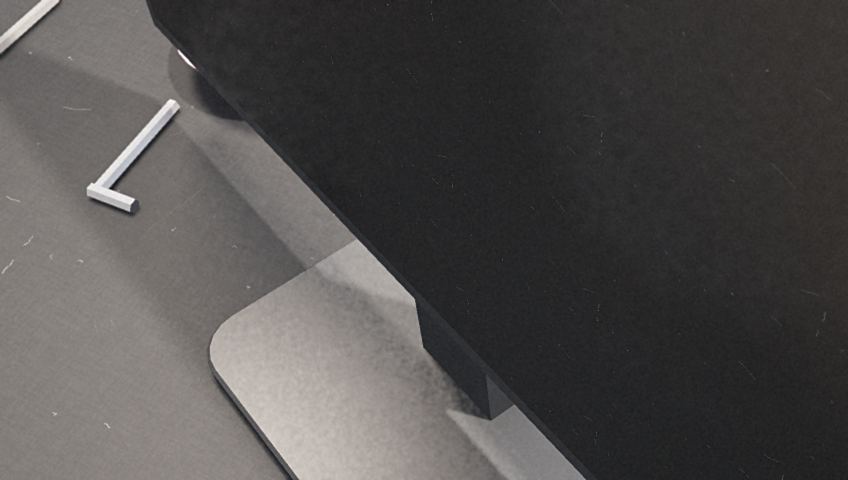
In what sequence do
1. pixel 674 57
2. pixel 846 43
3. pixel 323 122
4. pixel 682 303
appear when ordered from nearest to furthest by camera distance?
1. pixel 846 43
2. pixel 674 57
3. pixel 682 303
4. pixel 323 122

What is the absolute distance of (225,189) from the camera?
0.707m

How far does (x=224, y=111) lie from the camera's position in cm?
74.9

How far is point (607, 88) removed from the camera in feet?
1.016

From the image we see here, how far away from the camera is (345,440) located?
1.908 ft

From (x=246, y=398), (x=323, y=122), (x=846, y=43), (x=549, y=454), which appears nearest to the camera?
(x=846, y=43)

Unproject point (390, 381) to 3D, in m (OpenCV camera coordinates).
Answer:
(-0.016, 0.069, 0.600)

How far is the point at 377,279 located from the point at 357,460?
0.107 m

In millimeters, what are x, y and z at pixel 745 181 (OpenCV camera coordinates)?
(74, -13, 280)

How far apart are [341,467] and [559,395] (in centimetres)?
15.5

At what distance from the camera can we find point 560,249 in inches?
15.17

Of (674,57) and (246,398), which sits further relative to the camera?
(246,398)

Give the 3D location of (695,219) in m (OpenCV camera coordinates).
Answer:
(0.068, -0.005, 0.307)

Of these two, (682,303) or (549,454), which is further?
(549,454)

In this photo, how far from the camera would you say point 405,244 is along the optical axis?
51.4 centimetres

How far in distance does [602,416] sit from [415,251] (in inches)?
4.62

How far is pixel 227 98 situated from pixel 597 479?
29.0 cm

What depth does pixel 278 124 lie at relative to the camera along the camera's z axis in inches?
22.83

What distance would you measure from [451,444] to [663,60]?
1.069 ft

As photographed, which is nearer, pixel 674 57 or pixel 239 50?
pixel 674 57

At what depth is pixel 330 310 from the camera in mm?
632

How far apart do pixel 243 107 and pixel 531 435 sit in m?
0.217

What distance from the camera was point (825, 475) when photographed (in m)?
0.320
